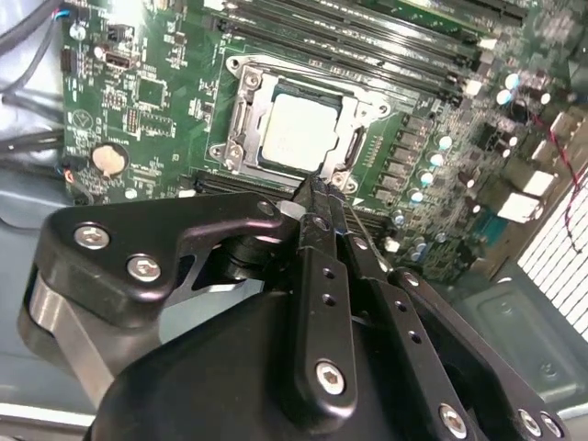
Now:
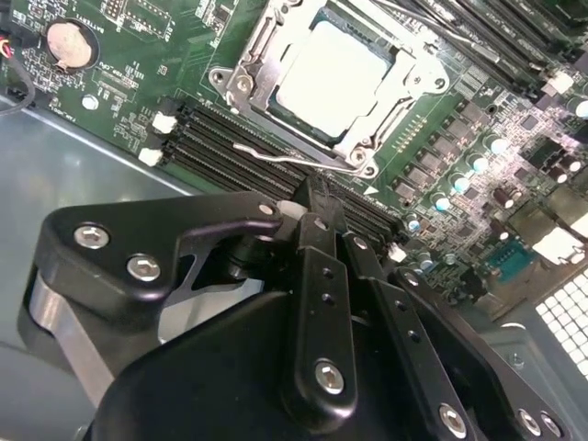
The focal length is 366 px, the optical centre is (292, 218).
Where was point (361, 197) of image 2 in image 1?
[351, 208]
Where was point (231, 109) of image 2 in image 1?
[233, 171]
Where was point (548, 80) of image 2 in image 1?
[462, 87]
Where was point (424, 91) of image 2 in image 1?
[372, 118]
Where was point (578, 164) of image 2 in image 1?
[515, 139]
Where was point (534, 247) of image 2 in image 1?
[499, 214]
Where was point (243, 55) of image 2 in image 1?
[230, 132]
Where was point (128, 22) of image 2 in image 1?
[143, 132]
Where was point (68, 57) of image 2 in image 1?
[109, 168]
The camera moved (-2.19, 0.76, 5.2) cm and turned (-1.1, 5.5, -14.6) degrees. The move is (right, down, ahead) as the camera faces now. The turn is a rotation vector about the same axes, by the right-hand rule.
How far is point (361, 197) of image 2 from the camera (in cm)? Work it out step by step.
In image 1: (351, 208)
Lens distortion: small
With the camera's turn undone = (351, 208) rotated by (1.1, -5.5, 14.6) degrees = (317, 212)
Shift in x = 317 - 361 = -44 px
Pixels from centre = 317 - 292 = 25 px
Depth = (focal length * move right - pixels from centre * move ahead) / shift = (366 * (-2.19) - 25 * 5.2) / (-44) = (-801.54 - 130) / (-44) = -931.54 / (-44) = 21.2 cm
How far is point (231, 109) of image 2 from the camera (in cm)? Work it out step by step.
In image 1: (233, 171)
Lens distortion: small
With the camera's turn undone = (233, 171) rotated by (1.1, -5.5, 14.6) degrees = (212, 145)
Shift in y = 145 - 109 = 36 px
Pixels from centre = 145 - 218 = -73 px
Depth = (focal length * move down - pixels from centre * move ahead) / shift = (366 * 0.76 - (-73) * 5.2) / 36 = (278.16 - (-379.6)) / 36 = 657.76 / 36 = 18.3 cm
